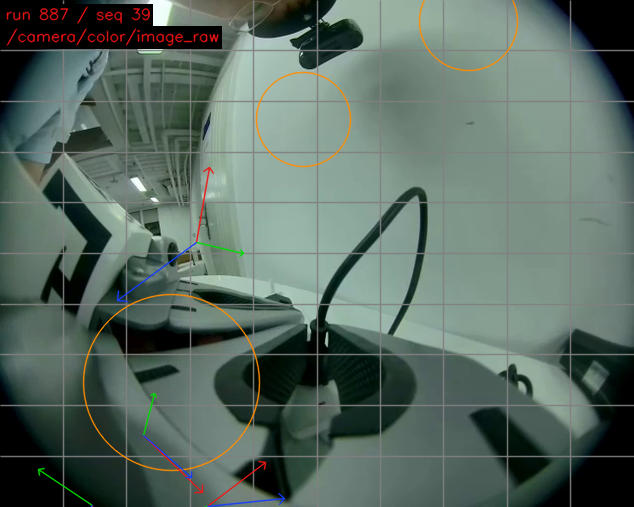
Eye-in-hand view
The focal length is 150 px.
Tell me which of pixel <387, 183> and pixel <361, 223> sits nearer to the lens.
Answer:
pixel <387, 183>
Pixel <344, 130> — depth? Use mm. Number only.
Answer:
239
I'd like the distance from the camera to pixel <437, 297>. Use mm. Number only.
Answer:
204
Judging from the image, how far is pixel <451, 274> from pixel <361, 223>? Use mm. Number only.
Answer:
175
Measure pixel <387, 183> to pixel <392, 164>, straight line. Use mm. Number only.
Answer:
32
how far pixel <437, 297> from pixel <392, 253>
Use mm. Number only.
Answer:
107
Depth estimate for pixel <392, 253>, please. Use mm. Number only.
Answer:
236
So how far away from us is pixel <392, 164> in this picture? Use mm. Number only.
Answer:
207
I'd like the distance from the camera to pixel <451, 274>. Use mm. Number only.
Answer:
183
